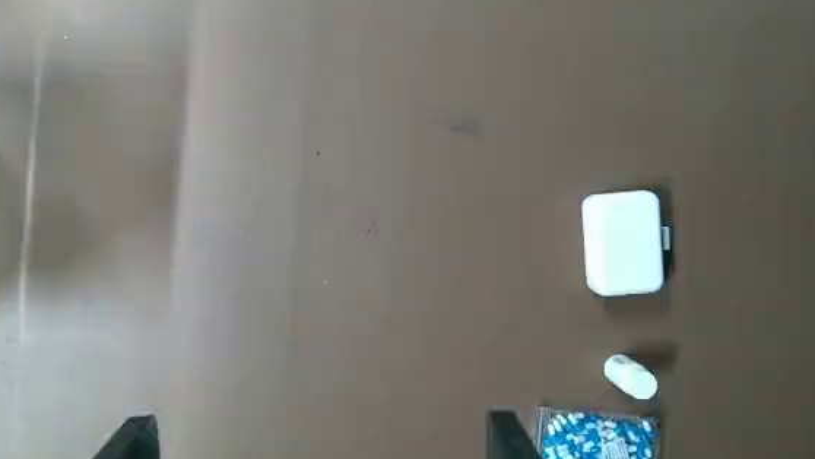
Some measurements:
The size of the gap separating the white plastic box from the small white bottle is 2.7in.
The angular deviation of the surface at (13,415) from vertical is 90°.
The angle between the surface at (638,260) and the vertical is 89°.
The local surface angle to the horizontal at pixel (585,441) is 4°.
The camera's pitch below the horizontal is 84°.
